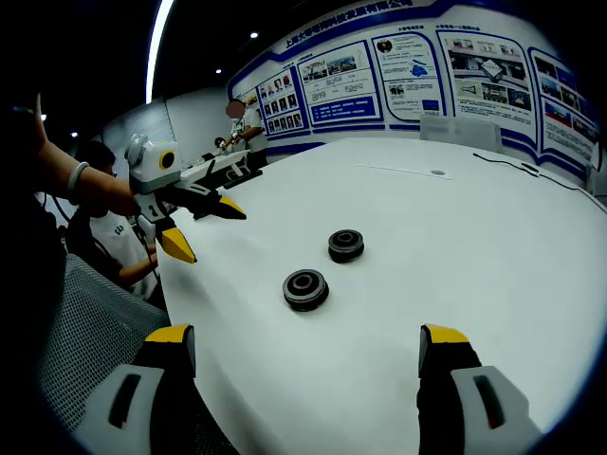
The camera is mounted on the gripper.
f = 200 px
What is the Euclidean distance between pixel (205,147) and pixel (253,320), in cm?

Approximately 448.8 centimetres.

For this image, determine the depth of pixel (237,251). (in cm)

Approximately 29.7 centimetres.

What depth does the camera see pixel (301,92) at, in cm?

Approximately 233.1 centimetres.

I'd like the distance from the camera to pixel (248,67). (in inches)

Approximately 102.9 inches.

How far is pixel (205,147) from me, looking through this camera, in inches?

Approximately 142.3 inches.

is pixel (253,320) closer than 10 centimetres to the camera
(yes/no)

No.

